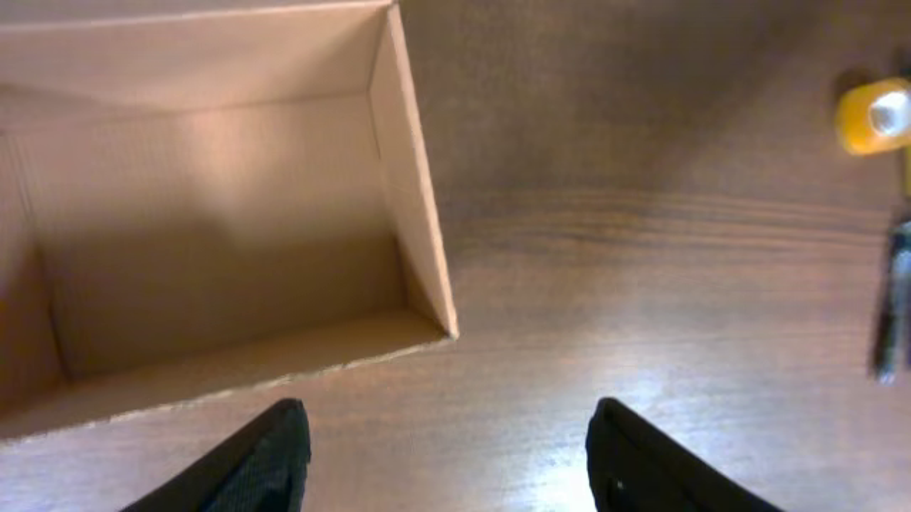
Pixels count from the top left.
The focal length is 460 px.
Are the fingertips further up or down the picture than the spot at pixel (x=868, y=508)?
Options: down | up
up

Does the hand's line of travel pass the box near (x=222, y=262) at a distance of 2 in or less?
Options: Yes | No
No

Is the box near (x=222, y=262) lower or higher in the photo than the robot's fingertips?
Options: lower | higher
higher

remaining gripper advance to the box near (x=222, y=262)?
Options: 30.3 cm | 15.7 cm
15.7 cm

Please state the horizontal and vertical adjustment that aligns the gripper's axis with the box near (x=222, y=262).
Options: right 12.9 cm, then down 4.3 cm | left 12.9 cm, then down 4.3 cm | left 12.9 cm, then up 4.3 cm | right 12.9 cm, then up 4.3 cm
left 12.9 cm, then down 4.3 cm

